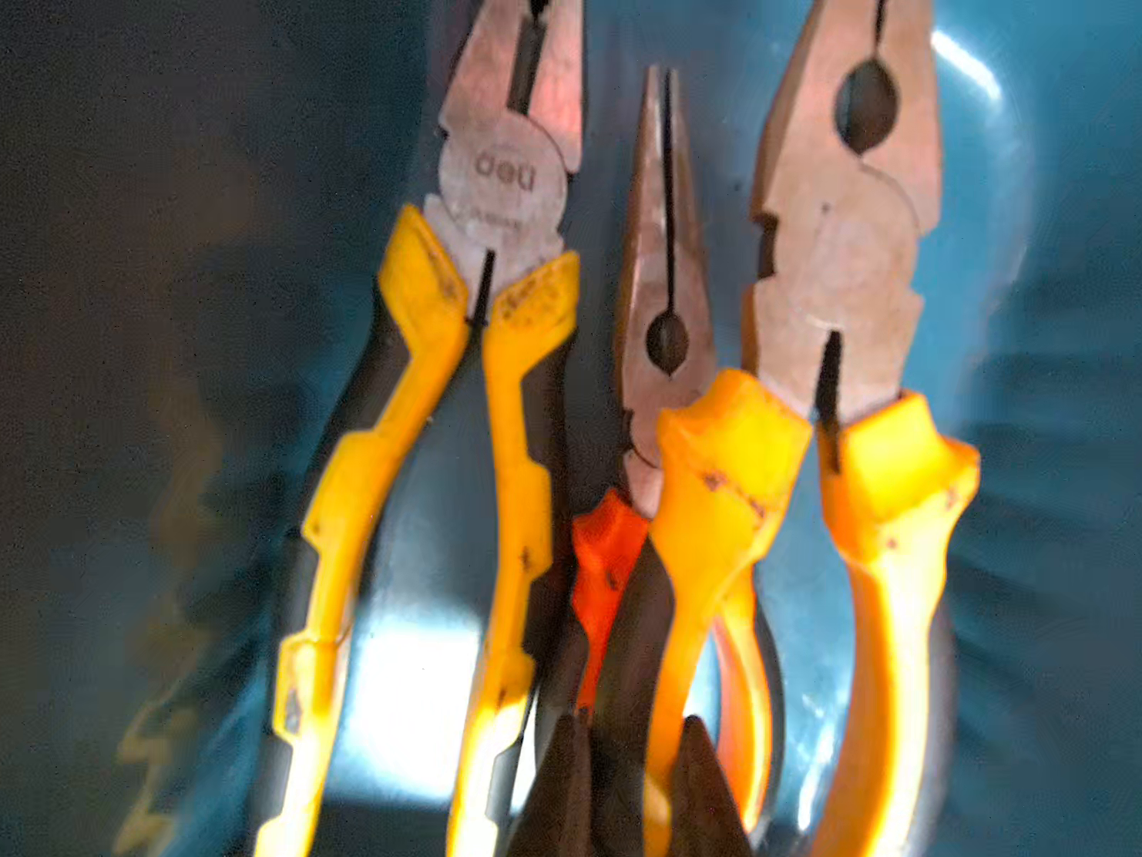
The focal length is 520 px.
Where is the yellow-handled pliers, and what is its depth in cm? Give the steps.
Location: (844, 203)
Endpoints: (658, 436), (973, 495)
Span in pixels = √((973 − 658)² + (495 − 436)²) = 320 px
Physical span ≈ 4.5 cm
Depth = focal length × physical span ÷ span in pixels = 520 × 4.5 ÷ 320 = 7.3 cm
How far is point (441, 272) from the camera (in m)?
0.086
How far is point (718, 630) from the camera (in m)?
0.109
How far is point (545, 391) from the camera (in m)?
0.095
